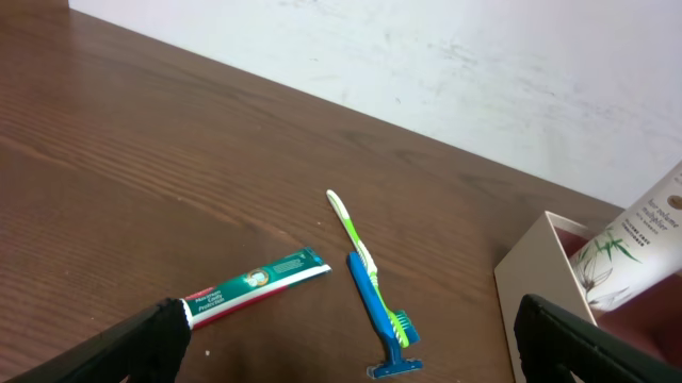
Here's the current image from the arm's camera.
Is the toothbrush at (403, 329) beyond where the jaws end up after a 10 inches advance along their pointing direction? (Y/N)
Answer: N.
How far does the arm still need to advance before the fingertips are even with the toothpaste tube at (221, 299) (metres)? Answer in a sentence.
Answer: The approach-axis offset between the TCP and the toothpaste tube at (221, 299) is 0.109 metres.
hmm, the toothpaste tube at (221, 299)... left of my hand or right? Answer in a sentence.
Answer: To center on the toothpaste tube at (221, 299), the arm must translate left.
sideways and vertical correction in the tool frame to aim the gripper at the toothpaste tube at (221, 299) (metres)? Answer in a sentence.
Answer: To center the toothpaste tube at (221, 299) on the tool axis, the gripper moves 0.084 metres left and 0.097 metres down.
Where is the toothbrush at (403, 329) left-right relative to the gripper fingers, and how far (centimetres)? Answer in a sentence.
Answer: The left-right offset of the toothbrush at (403, 329) with respect to the end effector is 4.7 centimetres right.
